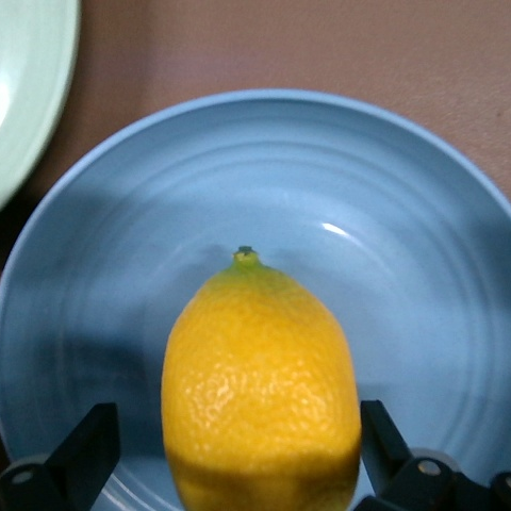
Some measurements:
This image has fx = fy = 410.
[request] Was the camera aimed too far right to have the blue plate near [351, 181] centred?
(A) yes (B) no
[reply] (B)
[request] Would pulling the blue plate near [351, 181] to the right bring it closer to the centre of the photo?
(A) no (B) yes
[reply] (A)
